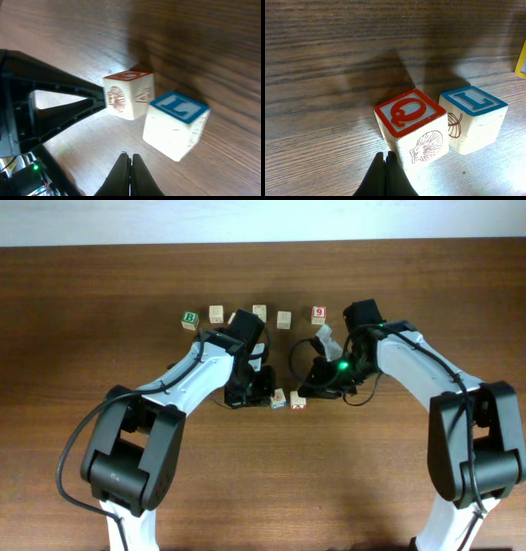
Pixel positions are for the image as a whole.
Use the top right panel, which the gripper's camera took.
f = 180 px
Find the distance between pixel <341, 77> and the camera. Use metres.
0.087 m.
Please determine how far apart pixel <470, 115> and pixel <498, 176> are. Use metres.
Estimated: 0.204 m.
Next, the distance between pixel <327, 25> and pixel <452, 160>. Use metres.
Approximately 0.160 m.
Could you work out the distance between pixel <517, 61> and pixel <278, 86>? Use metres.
Approximately 0.167 m.
